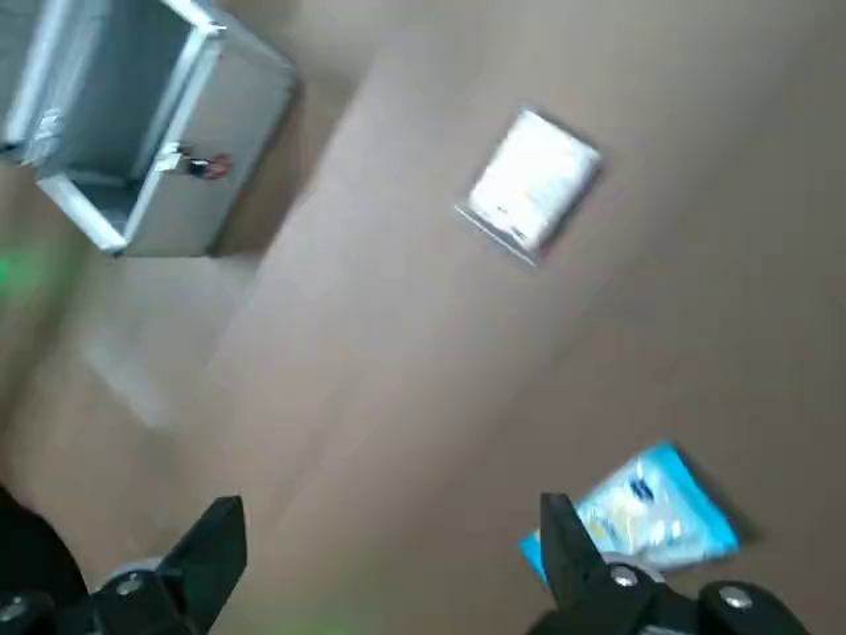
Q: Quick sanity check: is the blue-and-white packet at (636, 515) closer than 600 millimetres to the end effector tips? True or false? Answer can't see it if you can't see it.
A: True.
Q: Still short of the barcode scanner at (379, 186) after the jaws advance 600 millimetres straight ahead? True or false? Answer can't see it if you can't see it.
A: can't see it
